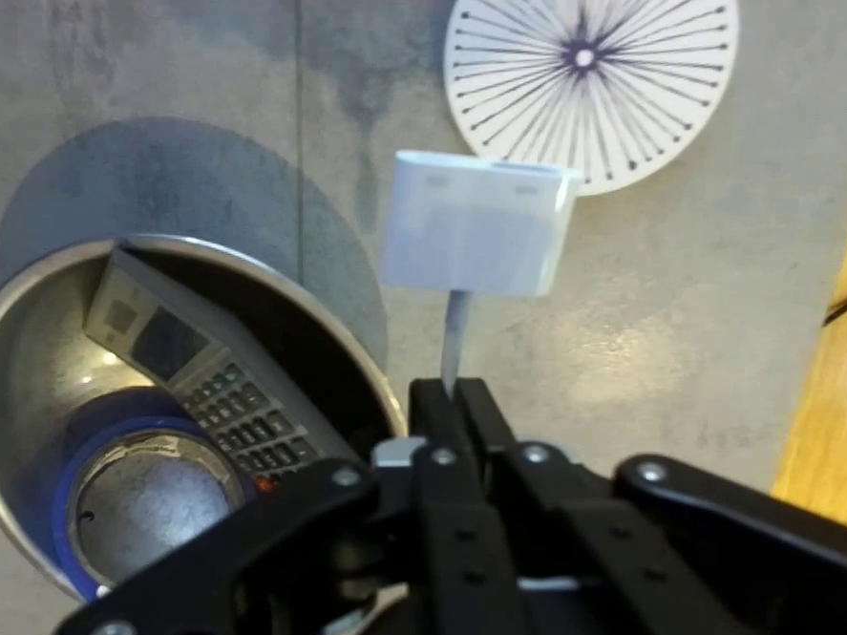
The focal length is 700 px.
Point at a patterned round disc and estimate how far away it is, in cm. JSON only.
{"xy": [586, 79], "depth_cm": 26.3}
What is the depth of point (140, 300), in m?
0.260
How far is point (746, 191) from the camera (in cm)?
27.5
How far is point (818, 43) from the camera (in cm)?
25.1
